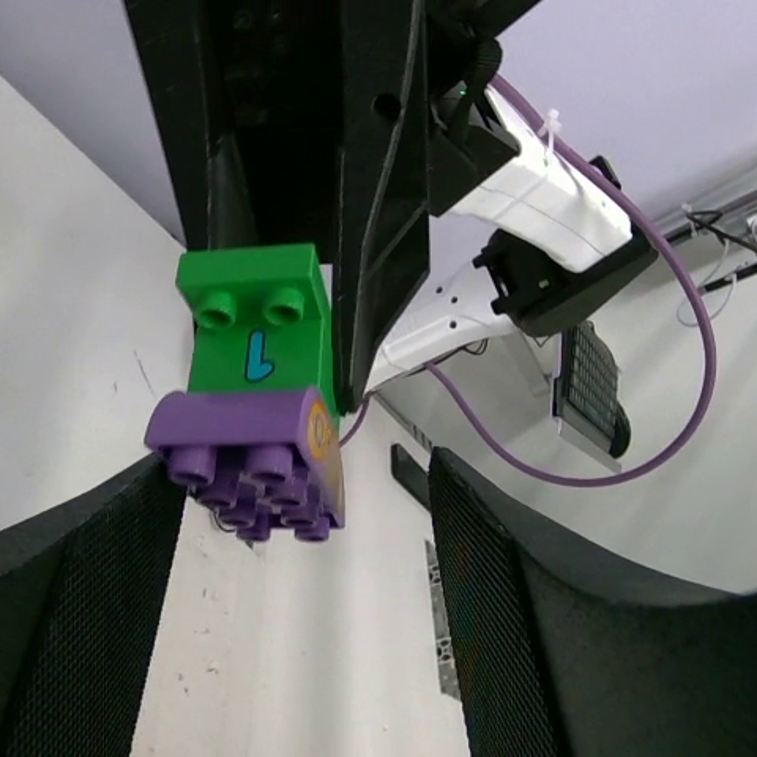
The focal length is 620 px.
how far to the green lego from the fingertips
38 millimetres
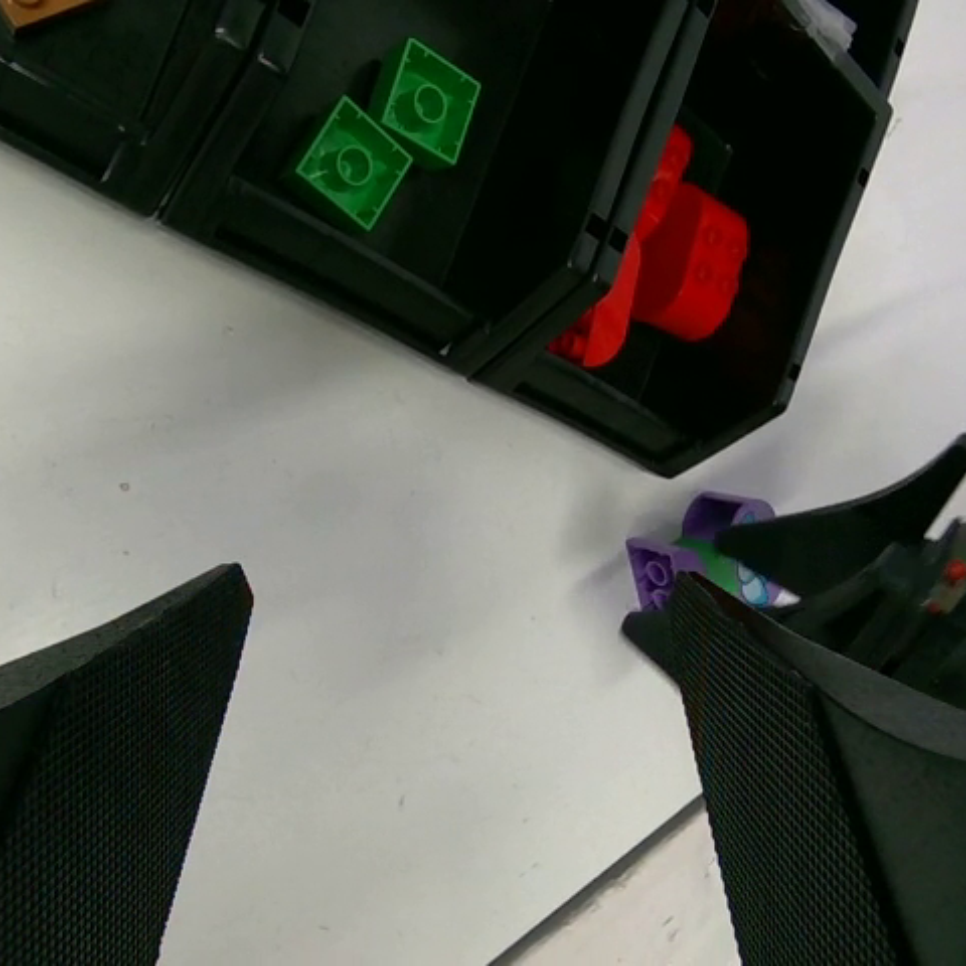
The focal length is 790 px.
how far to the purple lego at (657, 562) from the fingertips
256 millimetres
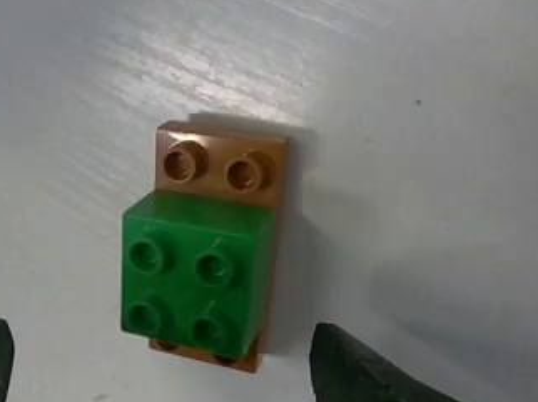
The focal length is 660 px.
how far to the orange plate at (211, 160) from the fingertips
46 millimetres
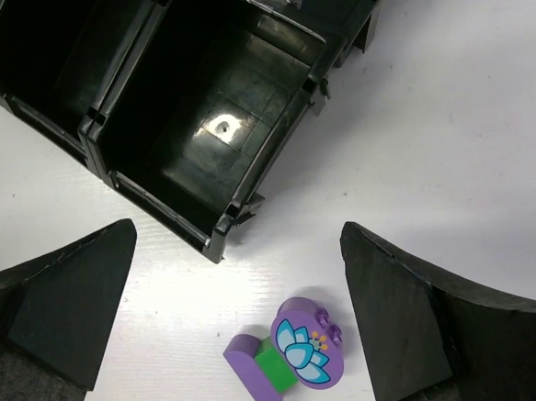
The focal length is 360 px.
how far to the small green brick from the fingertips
172 millimetres
